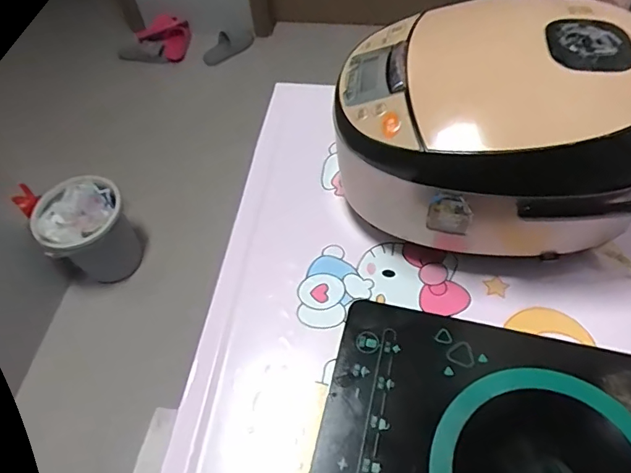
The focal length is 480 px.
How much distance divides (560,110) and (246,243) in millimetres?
369

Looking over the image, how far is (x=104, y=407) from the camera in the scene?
142.2 centimetres

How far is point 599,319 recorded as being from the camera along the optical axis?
54.3 cm

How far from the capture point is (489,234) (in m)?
0.519

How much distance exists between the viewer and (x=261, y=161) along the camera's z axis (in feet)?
2.198

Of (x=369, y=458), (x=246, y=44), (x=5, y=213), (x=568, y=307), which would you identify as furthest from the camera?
(x=246, y=44)

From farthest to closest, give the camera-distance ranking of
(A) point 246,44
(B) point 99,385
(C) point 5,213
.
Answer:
(A) point 246,44 → (B) point 99,385 → (C) point 5,213

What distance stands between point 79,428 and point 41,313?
0.352 meters

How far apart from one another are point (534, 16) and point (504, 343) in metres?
0.327

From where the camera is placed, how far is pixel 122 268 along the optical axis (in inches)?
58.70

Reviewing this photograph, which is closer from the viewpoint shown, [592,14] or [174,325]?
[592,14]

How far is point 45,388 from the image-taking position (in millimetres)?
1380

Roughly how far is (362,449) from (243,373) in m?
0.158

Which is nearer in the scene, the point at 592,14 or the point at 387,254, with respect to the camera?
the point at 592,14

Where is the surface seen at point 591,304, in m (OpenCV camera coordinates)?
(0.317, 0.078, 0.550)

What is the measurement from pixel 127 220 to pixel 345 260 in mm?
1090

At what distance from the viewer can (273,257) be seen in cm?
59.0

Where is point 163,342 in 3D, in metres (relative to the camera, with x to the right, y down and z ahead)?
(-0.476, 0.332, 1.500)

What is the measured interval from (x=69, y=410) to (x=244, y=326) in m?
1.131

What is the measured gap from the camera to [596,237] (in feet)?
1.702

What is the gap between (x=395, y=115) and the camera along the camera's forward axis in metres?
0.468

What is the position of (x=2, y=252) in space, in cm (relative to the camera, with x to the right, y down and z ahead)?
(-83.9, 4.4, 128.2)

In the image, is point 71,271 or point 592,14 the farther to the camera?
point 71,271
